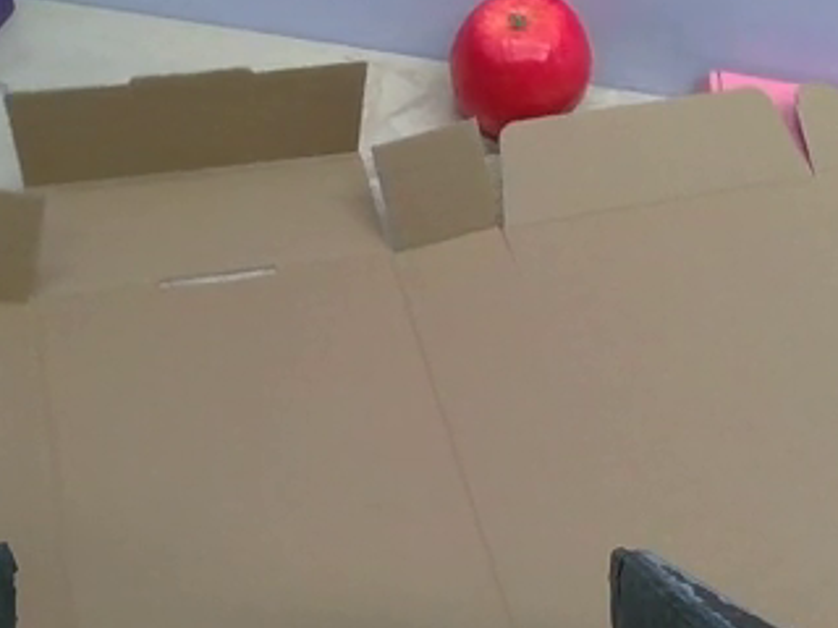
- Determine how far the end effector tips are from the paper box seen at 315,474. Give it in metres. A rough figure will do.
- About 0.31 m
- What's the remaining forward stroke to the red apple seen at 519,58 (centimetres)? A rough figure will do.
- About 41 cm
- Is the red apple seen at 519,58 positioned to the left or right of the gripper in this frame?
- Right
